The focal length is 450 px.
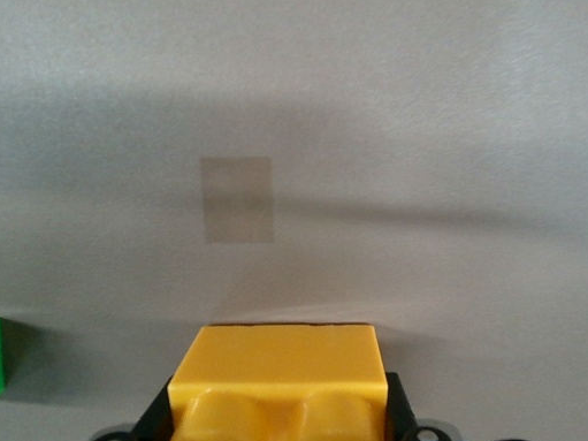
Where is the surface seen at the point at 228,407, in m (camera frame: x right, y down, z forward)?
(-0.018, 0.051, 0.122)

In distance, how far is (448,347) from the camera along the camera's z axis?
163mm

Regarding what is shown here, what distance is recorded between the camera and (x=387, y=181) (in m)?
0.15

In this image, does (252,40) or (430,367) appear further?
(430,367)

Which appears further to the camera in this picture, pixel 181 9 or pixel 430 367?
pixel 430 367

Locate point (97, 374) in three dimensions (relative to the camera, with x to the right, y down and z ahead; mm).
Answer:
(-75, 59, 173)

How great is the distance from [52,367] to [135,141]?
94 millimetres

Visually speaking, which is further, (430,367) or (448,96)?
(430,367)

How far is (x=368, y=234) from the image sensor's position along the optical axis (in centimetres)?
15.6

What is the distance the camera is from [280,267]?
0.526ft

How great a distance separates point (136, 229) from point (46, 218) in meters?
0.03

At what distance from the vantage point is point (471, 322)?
0.527ft

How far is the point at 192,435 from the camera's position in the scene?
0.11m

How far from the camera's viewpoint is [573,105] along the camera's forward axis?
0.470 feet

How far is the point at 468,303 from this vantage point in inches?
6.27

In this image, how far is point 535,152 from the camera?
0.482 ft

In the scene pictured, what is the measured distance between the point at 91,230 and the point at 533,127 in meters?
0.16

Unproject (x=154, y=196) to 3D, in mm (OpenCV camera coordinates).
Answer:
(-48, -8, 157)

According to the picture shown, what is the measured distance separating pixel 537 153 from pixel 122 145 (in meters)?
0.14

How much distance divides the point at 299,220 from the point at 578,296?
0.344 feet

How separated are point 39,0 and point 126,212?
72 millimetres
